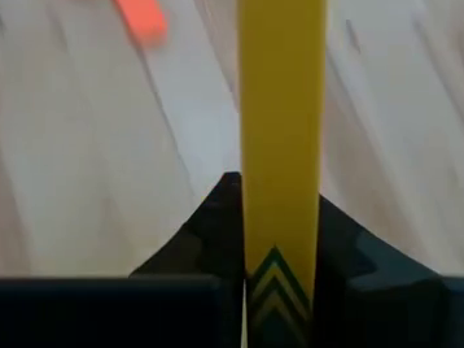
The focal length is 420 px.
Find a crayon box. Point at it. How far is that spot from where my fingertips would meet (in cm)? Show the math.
Where the fingertips would meet: at (263, 193), depth ≈ 10.9 cm
Crayon box: at (279, 107), depth ≈ 5.9 cm
Forward = object depth - fingertip depth = 5.9 - 10.9 = -5.0 cm
Right of the fingertips ≈ -0.3 cm
Down from the fingertips ≈ -2.0 cm
Distance = sqrt(forward^2 + right^2 + down^2) = sqrt((-5.0)^2 + (-0.3)^2 + (-2.0)^2) = 5.4 cm
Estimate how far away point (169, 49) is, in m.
0.271
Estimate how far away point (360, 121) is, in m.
0.284
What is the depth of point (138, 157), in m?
0.248
